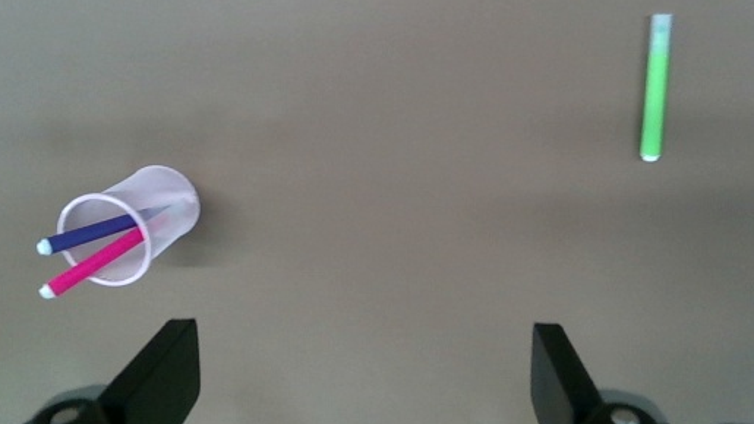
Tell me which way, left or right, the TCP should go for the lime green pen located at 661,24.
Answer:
right
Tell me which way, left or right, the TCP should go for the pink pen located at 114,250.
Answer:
left
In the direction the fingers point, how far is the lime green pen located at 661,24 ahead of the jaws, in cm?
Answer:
33.8
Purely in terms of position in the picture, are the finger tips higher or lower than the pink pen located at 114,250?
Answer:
lower
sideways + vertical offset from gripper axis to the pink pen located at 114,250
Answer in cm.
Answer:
left 25.6, down 9.2
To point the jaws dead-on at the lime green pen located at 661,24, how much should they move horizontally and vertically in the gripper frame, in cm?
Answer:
right 23.2, up 11.3
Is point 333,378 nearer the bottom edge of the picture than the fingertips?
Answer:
yes
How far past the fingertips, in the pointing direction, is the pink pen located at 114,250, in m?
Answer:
0.347
